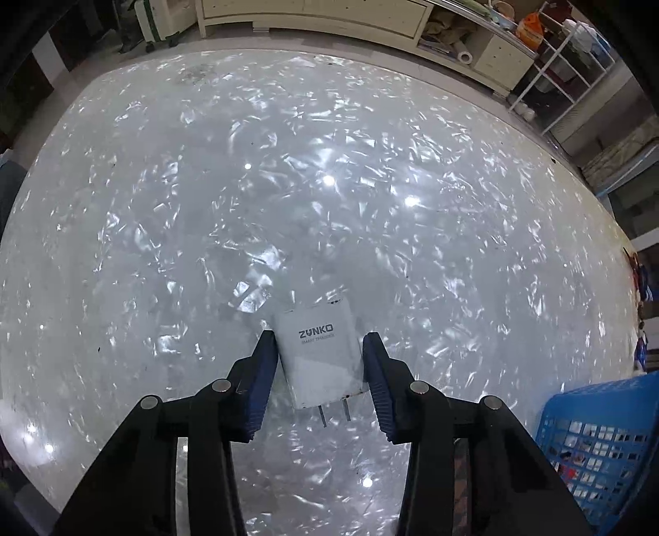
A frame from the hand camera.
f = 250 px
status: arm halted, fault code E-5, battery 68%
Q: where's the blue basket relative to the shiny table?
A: The blue basket is next to the table, on the right side of the view.
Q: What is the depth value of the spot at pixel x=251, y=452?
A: 11.5 centimetres
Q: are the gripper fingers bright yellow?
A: No, they're black.
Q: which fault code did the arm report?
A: The arm reported fault code E-5.
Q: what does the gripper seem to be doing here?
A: It seems to be picking up or placing a white plug-in charger on the table.
